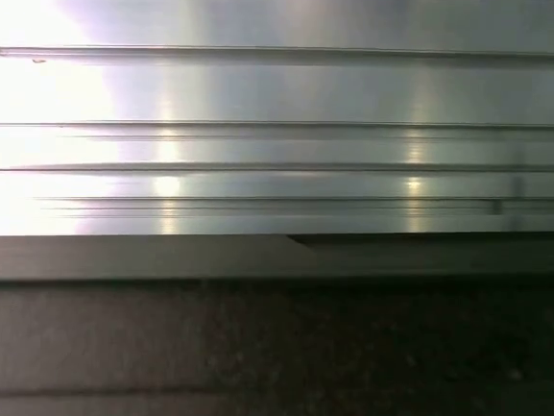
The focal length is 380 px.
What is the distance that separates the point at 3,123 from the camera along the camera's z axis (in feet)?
0.732

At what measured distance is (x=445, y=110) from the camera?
0.223 m

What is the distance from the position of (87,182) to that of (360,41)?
0.590 feet

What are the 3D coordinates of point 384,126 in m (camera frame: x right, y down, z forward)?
(0.065, -0.049, 0.228)

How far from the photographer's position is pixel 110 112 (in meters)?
0.220

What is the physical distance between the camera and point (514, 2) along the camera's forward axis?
204 millimetres

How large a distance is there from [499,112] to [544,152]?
0.043 meters

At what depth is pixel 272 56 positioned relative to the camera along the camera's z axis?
0.206 metres

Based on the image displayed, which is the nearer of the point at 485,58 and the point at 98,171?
the point at 485,58

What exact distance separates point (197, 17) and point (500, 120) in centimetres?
18.5

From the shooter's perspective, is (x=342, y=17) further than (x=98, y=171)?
No

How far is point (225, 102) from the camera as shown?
0.717ft

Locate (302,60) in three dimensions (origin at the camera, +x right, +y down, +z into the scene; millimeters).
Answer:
(14, -80, 207)

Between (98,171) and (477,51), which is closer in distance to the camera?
(477,51)

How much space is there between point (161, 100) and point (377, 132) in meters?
0.128

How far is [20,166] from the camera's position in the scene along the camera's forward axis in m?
0.232

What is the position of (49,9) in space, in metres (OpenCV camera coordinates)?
(-0.119, -0.104, 0.202)

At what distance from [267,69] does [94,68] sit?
0.094 meters

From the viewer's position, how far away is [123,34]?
7.98 inches

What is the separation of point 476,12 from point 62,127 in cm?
24.1

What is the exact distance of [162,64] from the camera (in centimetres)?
20.9
